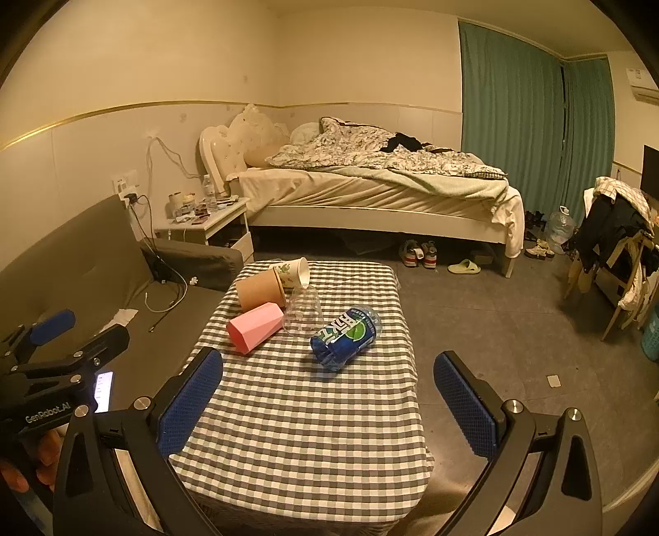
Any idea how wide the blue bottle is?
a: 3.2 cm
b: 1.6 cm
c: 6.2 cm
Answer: c
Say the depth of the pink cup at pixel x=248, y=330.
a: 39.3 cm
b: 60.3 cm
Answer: a
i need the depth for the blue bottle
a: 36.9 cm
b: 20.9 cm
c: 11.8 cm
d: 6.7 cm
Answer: a
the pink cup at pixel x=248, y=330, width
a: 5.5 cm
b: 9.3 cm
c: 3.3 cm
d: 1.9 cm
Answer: a
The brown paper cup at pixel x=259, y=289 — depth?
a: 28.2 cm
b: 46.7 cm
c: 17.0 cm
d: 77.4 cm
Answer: b
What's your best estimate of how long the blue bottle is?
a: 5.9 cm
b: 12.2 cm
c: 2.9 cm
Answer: b
